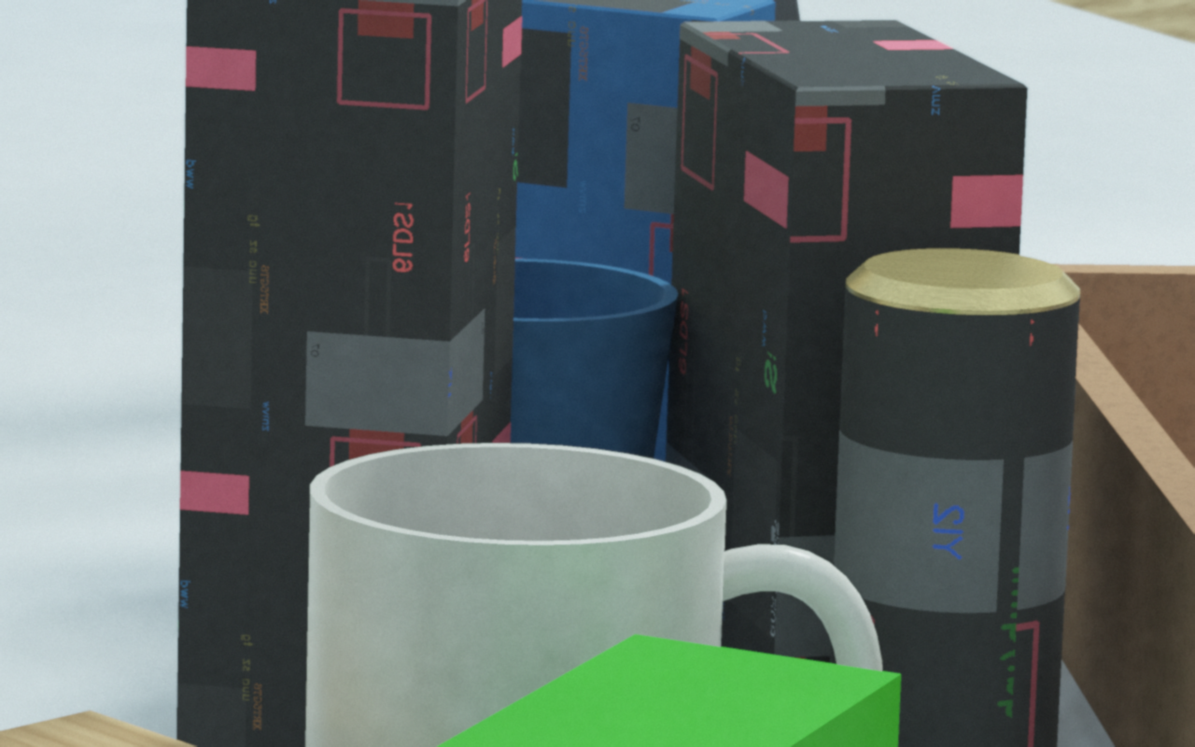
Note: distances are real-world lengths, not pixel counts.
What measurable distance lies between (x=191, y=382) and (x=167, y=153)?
837 mm

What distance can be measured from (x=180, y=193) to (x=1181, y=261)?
1.213ft

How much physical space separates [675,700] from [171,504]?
0.499 metres

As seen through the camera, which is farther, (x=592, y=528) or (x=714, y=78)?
(x=714, y=78)

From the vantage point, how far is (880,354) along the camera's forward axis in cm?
119.6

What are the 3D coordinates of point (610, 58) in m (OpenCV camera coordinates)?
(0.003, -0.082, 1.389)

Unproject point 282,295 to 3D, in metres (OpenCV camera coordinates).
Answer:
(-0.072, -0.018, 1.217)

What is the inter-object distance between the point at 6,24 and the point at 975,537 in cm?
121.4

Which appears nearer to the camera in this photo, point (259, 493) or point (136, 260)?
point (259, 493)

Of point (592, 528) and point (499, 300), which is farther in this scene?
point (499, 300)

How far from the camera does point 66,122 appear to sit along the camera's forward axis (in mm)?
2114

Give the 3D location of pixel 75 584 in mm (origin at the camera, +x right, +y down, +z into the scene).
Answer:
(-140, 57, 1434)

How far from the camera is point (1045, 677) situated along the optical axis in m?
1.216

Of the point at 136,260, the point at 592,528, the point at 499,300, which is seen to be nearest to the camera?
the point at 592,528

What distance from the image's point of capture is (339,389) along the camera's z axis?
1.220 metres

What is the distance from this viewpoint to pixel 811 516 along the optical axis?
125.9cm

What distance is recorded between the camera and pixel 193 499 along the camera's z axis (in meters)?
1.232

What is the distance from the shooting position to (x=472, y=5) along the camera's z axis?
1211mm

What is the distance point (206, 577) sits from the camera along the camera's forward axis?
1.235m

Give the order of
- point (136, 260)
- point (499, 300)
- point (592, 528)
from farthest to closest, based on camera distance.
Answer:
point (136, 260)
point (499, 300)
point (592, 528)

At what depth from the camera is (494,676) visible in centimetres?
110.2

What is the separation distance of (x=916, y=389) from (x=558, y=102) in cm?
23.3

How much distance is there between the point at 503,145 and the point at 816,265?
3.12 inches
